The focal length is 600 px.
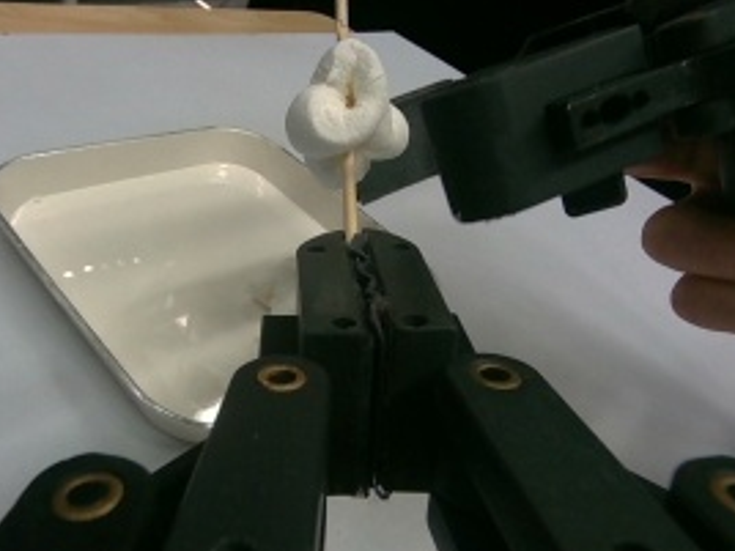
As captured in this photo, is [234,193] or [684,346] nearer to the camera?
[234,193]

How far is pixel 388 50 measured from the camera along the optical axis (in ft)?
1.87

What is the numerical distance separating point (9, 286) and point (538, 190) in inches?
7.23

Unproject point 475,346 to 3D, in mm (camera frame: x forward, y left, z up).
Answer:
(277, -48, -32)

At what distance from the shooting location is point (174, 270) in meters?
0.23

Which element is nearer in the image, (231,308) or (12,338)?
(12,338)

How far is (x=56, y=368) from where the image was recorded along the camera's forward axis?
0.18 meters

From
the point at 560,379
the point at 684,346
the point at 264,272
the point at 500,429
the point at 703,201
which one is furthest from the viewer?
the point at 684,346

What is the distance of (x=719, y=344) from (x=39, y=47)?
1.431 feet

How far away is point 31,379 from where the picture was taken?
6.94 inches

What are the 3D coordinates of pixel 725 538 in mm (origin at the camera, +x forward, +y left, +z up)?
(56, -31, -23)

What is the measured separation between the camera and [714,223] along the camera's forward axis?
17.7cm

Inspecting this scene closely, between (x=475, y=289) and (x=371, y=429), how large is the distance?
0.24 meters

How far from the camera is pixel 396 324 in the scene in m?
0.08

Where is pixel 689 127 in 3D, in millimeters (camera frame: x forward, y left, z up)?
(114, -58, 27)

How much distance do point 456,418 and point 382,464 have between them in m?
0.02

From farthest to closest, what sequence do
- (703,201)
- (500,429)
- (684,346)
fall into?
1. (684,346)
2. (703,201)
3. (500,429)

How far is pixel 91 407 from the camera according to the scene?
178mm

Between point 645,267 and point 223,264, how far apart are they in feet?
0.95

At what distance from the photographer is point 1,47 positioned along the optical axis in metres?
0.32

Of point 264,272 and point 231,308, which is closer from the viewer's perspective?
point 231,308

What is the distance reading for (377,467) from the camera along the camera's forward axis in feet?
0.27

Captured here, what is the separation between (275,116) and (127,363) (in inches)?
8.97
